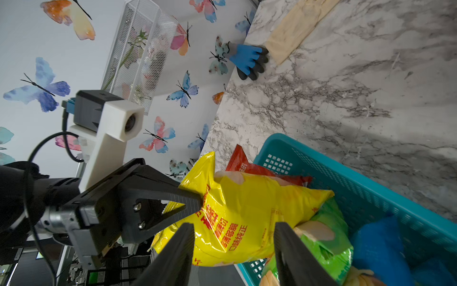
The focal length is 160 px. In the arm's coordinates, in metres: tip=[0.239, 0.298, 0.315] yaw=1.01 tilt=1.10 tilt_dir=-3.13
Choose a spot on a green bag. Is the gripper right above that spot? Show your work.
Green bag: at (322, 233)
Going straight down, the gripper lands at: (321, 224)
Error right in the image ≈ 0.004 m
Error up in the image ≈ -0.009 m
Image right, in the arm's axes = (cos(yaw), sin(yaw)) = (cos(1.01), sin(1.01)) = (0.532, 0.847)
Image up, in the arm's axes = (-sin(yaw), cos(yaw)) = (-0.847, 0.532)
Move = error right × image right + error up × image up = 0.004 × (0.532, 0.847) + (-0.009) × (-0.847, 0.532) = (0.010, -0.001) m
Target = tip + move = (0.239, 0.298) + (0.010, -0.001) = (0.249, 0.297) m
Length of the move = √(0.010² + (-0.001)²) = 0.010 m
Lined up (within 0.02 m)? 0.010 < 0.02, so yes
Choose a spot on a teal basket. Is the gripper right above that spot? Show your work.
Teal basket: at (367, 210)
Going straight down, the gripper lands at: (321, 224)
Error right in the image ≈ 0.022 m
Error up in the image ≈ 0.015 m
Image right, in the arm's axes = (cos(yaw), sin(yaw)) = (cos(1.01), sin(1.01)) = (0.532, 0.847)
Image up, in the arm's axes = (-sin(yaw), cos(yaw)) = (-0.847, 0.532)
Move = error right × image right + error up × image up = 0.022 × (0.532, 0.847) + 0.015 × (-0.847, 0.532) = (-0.001, 0.027) m
Target = tip + move = (0.239, 0.298) + (-0.001, 0.027) = (0.238, 0.325) m
Length of the move = √((-0.001)² + 0.027²) = 0.027 m
Lined up (within 0.02 m)? 0.027 ≥ 0.02, so no
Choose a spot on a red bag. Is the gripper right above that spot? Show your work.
Red bag: at (238, 164)
Going straight down, the gripper lands at: (321, 224)
Error right in the image ≈ -0.080 m
Error up in the image ≈ 0.070 m
Image right, in the arm's axes = (cos(yaw), sin(yaw)) = (cos(1.01), sin(1.01)) = (0.532, 0.847)
Image up, in the arm's axes = (-sin(yaw), cos(yaw)) = (-0.847, 0.532)
Move = error right × image right + error up × image up = -0.080 × (0.532, 0.847) + 0.070 × (-0.847, 0.532) = (-0.102, -0.031) m
Target = tip + move = (0.239, 0.298) + (-0.102, -0.031) = (0.137, 0.267) m
Length of the move = √((-0.102)² + (-0.031)²) = 0.107 m
Lined up (within 0.02 m)? 0.107 ≥ 0.02, so no
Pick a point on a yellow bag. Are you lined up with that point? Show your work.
Yellow bag: at (241, 211)
Going straight down, the gripper lands at: (321, 224)
Error right in the image ≈ -0.034 m
Error up in the image ≈ 0.011 m
Image right, in the arm's axes = (cos(yaw), sin(yaw)) = (cos(1.01), sin(1.01)) = (0.532, 0.847)
Image up, in the arm's axes = (-sin(yaw), cos(yaw)) = (-0.847, 0.532)
Move = error right × image right + error up × image up = -0.034 × (0.532, 0.847) + 0.011 × (-0.847, 0.532) = (-0.027, -0.023) m
Target = tip + move = (0.239, 0.298) + (-0.027, -0.023) = (0.212, 0.275) m
Length of the move = √((-0.027)² + (-0.023)²) = 0.035 m
Lined up (within 0.02 m)? 0.035 ≥ 0.02, so no
